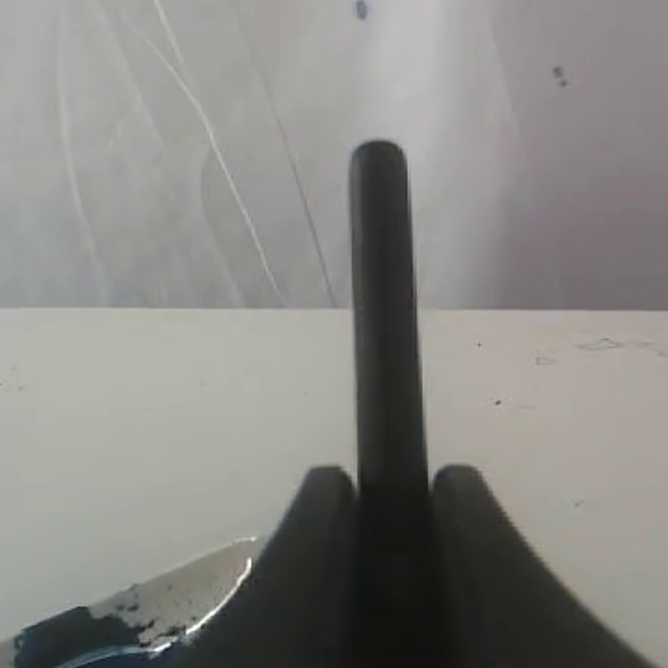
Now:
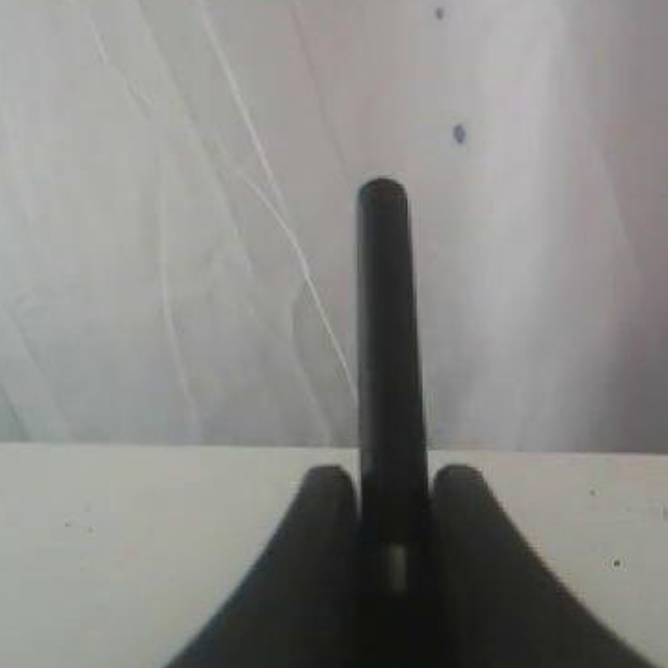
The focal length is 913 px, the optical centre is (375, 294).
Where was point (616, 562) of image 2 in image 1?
[497, 402]
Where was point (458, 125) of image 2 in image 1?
[360, 1]
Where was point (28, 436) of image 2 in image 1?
out of view
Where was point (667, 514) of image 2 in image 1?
[540, 360]
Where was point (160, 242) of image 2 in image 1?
[61, 108]
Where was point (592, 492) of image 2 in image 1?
[479, 343]
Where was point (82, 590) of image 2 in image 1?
[19, 443]
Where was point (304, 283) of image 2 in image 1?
[210, 151]
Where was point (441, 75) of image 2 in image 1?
out of view
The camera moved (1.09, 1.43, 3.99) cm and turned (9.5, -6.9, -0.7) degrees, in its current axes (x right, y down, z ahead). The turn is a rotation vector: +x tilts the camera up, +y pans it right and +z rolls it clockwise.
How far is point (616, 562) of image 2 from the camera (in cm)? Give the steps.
Same point in image 1: (497, 402)
Lens distortion: small
Corrected for the turn = (497, 402) rotated by (-9.5, 6.9, 0.7) degrees = (616, 567)
Parallax in y = 567 − 562 = 5 px, too small to triangulate
Depth ≈ 35.7 cm
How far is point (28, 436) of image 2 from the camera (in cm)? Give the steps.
Same point in image 1: out of view, so can't triangulate
Depth ≈ 85.9 cm
